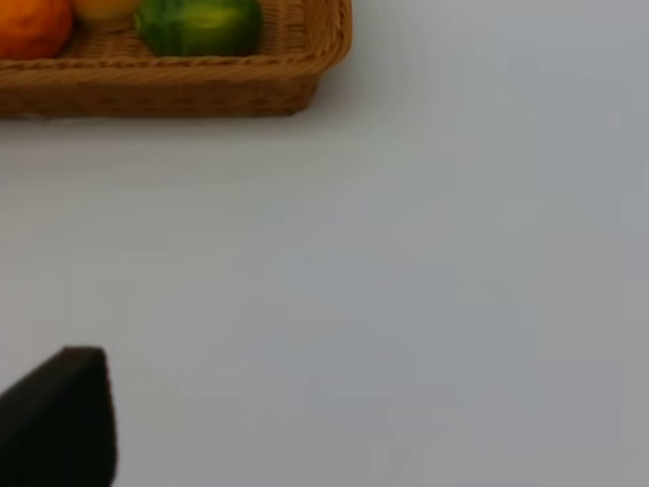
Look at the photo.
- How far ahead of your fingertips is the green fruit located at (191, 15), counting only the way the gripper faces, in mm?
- 423mm
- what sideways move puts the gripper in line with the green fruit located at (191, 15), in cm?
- left: 12.0cm
